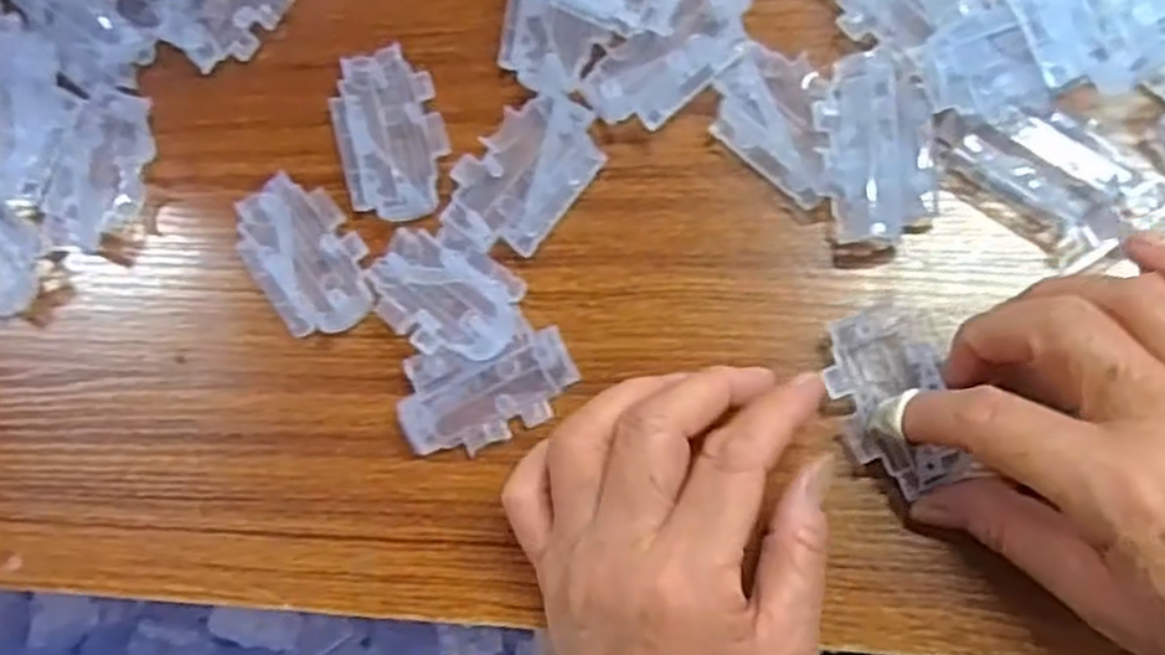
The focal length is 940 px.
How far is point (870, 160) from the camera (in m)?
0.337
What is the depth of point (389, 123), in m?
0.376
